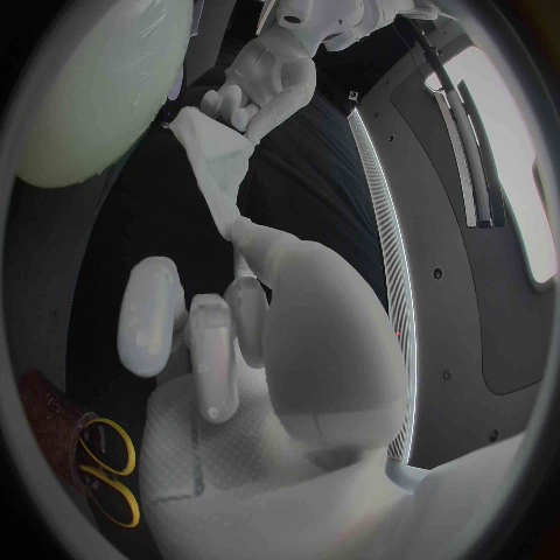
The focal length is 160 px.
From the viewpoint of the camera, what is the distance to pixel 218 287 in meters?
0.545

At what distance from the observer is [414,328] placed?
860 millimetres

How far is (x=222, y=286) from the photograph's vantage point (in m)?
0.548

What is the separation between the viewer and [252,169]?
0.760 metres

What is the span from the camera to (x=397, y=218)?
3.817 feet

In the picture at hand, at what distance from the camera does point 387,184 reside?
4.286 feet
